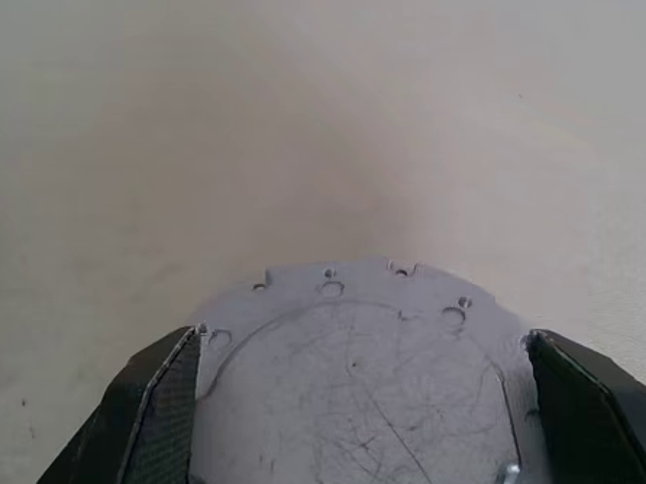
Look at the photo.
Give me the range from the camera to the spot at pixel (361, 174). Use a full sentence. Along the camera's viewing axis, the spot at pixel (361, 174) is 6.8 inches out.
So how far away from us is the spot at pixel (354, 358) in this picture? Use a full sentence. The distance from the camera to the spot at pixel (354, 358) is 3.9 inches.
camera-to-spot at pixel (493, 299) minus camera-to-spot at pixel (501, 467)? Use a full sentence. From the viewpoint, the spot at pixel (493, 299) is farther than the spot at pixel (501, 467) by approximately 0.9 inches.
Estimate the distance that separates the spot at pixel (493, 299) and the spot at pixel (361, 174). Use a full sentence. The straight-line distance between the spot at pixel (493, 299) and the spot at pixel (361, 174) is 2.9 inches.
